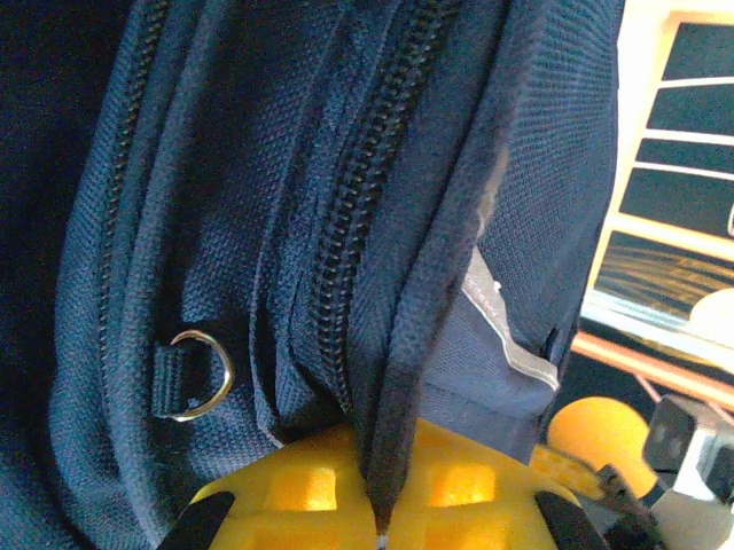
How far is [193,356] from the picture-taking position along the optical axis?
8.1 cm

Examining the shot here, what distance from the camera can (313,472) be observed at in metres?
0.071

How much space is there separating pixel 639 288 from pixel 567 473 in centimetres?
70.2

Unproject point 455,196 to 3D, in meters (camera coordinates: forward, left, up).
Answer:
(0.065, -0.013, 0.012)

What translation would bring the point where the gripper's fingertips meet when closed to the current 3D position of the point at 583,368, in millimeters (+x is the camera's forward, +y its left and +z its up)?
(782, -422, -142)

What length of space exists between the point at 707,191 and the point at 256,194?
692mm

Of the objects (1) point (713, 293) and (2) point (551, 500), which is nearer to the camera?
(2) point (551, 500)

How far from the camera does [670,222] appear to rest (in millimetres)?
657

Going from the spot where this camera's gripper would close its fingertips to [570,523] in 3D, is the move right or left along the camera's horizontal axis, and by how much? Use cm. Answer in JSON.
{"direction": "right", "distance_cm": 2.5}

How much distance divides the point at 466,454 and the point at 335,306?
3.3cm

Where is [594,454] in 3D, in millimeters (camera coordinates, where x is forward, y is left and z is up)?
(801, -409, -315)

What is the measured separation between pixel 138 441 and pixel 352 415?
0.040m

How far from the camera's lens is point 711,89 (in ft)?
1.562

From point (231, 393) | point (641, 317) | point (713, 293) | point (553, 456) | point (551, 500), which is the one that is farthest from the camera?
point (641, 317)

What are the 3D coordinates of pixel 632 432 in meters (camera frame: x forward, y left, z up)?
(0.804, -0.479, -0.277)

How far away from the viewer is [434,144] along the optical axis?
65 millimetres

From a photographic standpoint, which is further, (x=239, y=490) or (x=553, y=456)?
(x=553, y=456)

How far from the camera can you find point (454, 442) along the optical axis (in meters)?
0.078

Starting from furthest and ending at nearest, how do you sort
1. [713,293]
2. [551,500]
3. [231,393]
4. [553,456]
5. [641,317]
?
[641,317] → [713,293] → [553,456] → [231,393] → [551,500]

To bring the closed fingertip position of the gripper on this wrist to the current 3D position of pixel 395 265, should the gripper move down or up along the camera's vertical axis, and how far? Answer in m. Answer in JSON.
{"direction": "up", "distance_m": 0.036}

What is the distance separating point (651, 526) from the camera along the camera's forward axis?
22.9 centimetres

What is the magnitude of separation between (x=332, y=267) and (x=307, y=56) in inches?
1.30

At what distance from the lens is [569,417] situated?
2.757 feet

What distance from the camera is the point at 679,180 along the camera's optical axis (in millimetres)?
590

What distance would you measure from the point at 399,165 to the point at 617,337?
966mm

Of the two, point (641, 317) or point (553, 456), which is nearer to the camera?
point (553, 456)

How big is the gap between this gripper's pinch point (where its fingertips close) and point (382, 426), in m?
0.026
